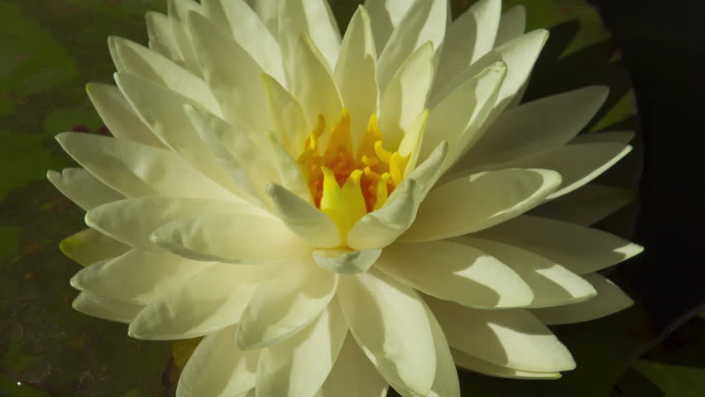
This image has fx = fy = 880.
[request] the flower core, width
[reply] roughly 0.027 meters
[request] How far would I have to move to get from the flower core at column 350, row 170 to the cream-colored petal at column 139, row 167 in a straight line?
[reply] Around 0.052 meters.
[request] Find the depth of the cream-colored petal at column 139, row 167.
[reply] Maybe 0.207 meters.
